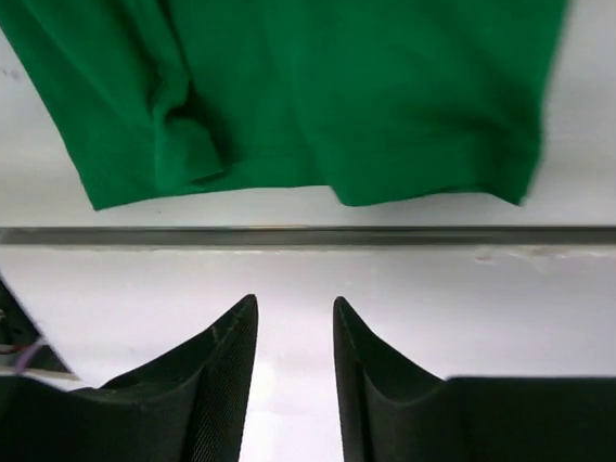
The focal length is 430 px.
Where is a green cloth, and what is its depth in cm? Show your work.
Location: (382, 98)
Edges: (43, 101), (541, 101)
Size in pixels = 541 - 43 = 498 px
True size ≈ 21.7 cm
Distance from the camera = focal length × true size / size in pixels = 430 × 21.7 / 498 = 18.7 cm
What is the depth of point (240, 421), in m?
0.124
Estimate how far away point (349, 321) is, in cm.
11.9
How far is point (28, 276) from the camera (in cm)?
26.3
